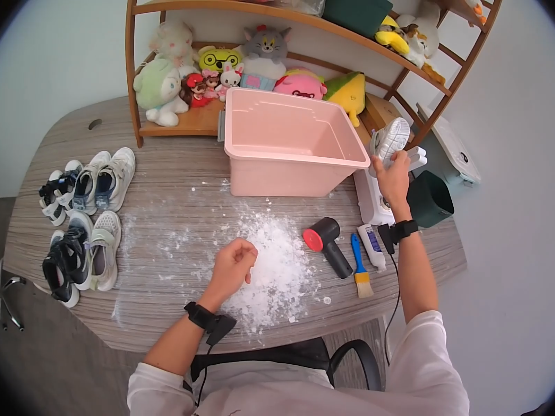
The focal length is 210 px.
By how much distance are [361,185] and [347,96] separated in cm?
35.8

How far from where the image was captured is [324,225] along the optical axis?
0.481 m

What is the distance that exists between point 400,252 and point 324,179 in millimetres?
246

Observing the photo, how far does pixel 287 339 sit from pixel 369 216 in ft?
1.306

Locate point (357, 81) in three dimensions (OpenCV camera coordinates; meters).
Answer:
(0.297, -0.475, 0.655)

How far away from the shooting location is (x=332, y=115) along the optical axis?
0.546 metres

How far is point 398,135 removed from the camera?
426 millimetres

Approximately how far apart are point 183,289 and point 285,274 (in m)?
0.224

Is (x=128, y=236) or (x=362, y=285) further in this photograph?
(x=362, y=285)

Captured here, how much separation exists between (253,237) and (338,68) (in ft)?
2.313

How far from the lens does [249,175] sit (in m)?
0.447

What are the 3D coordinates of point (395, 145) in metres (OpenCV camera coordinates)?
(0.282, -0.151, 0.442)

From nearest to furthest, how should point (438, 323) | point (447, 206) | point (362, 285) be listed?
point (438, 323)
point (362, 285)
point (447, 206)

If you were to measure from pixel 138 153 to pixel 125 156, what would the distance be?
7.3cm

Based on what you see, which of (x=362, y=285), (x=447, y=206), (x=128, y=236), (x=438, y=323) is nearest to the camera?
(x=438, y=323)

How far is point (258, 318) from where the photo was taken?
399 millimetres

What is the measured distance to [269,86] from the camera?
626mm

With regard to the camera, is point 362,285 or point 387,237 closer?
point 387,237

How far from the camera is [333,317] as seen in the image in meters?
0.434

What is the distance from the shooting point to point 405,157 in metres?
0.428

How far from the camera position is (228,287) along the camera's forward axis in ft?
1.140

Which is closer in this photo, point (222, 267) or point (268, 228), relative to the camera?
point (222, 267)

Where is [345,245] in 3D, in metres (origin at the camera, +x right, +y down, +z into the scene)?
(0.180, 0.099, 0.538)
